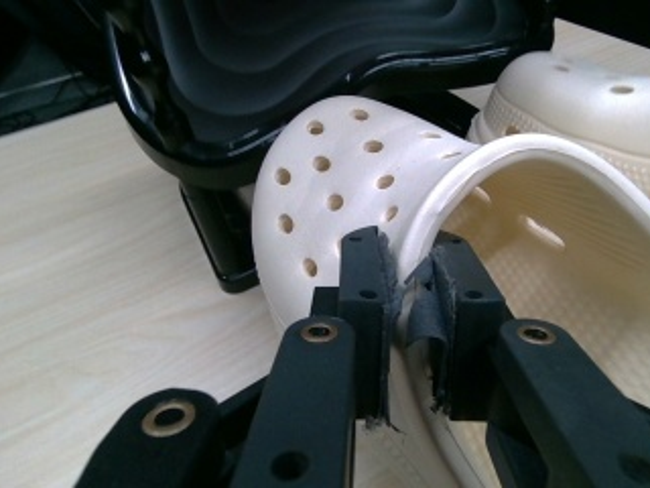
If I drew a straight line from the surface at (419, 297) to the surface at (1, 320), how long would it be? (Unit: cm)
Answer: approx 32.0 centimeters
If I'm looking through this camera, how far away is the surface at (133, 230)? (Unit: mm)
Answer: Looks like 356 millimeters.
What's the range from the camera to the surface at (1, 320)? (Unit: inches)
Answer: The depth is 12.1 inches.
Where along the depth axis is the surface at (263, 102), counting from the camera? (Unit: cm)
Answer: Maybe 23.7 centimeters.
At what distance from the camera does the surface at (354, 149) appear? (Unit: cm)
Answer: 18.2 centimeters or so.
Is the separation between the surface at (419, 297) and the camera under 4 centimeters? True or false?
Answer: false
